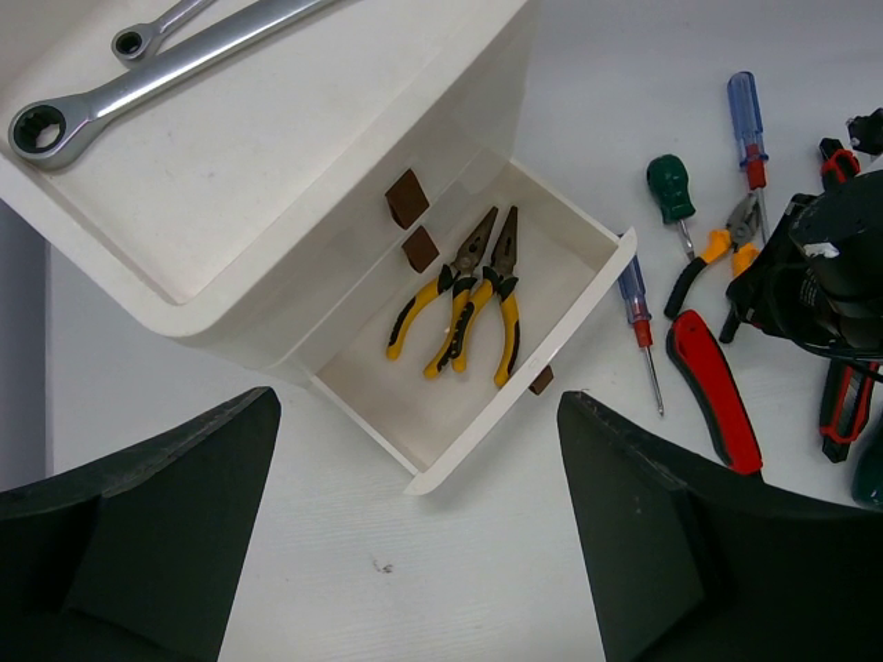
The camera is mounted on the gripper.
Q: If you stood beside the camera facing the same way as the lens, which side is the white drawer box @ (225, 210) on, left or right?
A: left
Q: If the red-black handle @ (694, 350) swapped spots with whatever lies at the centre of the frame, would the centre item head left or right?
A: right
